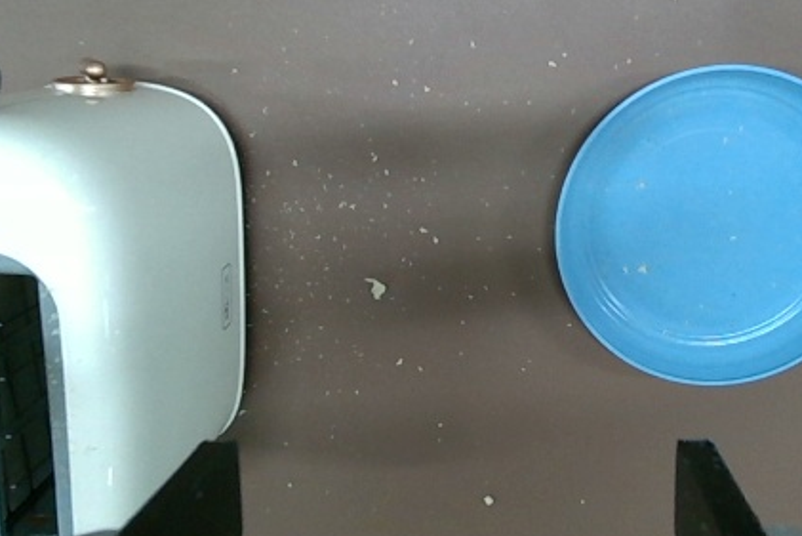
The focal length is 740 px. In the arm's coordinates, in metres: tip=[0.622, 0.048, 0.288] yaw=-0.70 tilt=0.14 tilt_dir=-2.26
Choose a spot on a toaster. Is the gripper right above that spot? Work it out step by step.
Toaster: at (120, 283)
Where the gripper would land: (489, 166)
Error right in the image ≈ -0.152 m
Error up in the image ≈ -0.013 m
Image right, in the arm's axes = (cos(yaw), sin(yaw)) = (cos(-0.70), sin(-0.70)) = (0.765, -0.644)
Image up, in the arm's axes = (-sin(yaw), cos(yaw)) = (0.644, 0.765)
Move = error right × image right + error up × image up = -0.152 × (0.765, -0.644) + (-0.013) × (0.644, 0.765) = (-0.125, 0.088) m
Target = tip + move = (0.622, 0.048) + (-0.125, 0.088) = (0.497, 0.136) m
Length of the move = √((-0.125)² + 0.088²) = 0.153 m
Lined up (within 0.02 m)? 0.153 ≥ 0.02, so no
